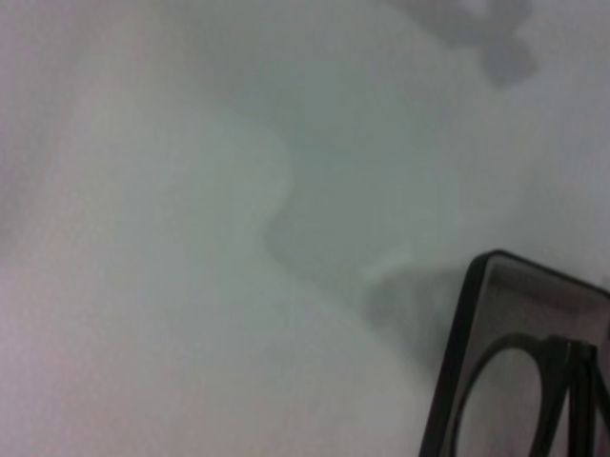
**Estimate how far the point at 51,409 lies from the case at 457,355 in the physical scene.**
Approx. 17.4 centimeters

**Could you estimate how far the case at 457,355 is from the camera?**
Approx. 26.7 centimeters

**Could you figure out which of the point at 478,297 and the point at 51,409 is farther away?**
The point at 478,297

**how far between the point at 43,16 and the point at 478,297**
Approx. 22.7 centimeters

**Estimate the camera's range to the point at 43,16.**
Approx. 24.6 centimeters

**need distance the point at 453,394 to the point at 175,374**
Approx. 12.3 centimeters

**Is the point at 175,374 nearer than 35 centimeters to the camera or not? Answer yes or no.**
Yes

